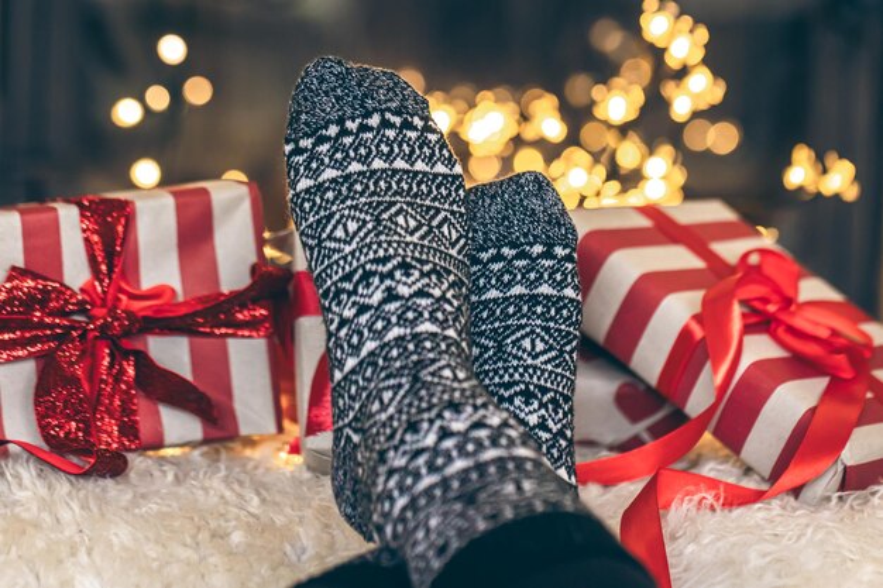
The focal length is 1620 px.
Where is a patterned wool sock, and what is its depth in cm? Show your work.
Location: (526, 306)
Edges: (512, 176), (560, 475)
Span in pixels = sqrt((560 - 512)^2 + (475 - 176)^2) = 303 px
Actual span: about 22.0 cm
Depth = focal length * actual span / span in pixels = 1620 * 22.0 / 303 = 117.6 cm
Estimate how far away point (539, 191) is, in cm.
120.3
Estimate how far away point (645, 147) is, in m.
1.636
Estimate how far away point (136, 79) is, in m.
1.492
